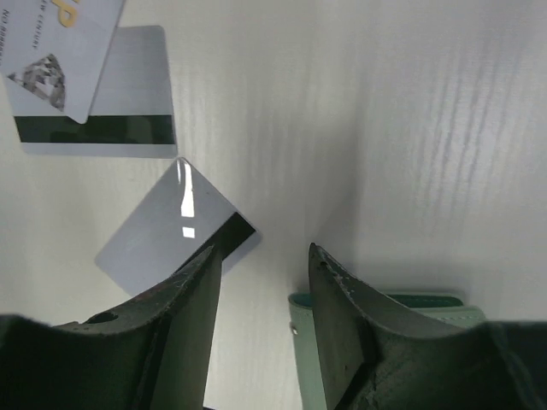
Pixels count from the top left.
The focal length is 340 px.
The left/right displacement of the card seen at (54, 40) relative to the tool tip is 9.1cm left.
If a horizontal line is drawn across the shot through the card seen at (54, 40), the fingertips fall below it.
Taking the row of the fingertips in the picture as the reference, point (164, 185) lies above it.
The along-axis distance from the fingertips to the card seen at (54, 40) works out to 6.8cm.
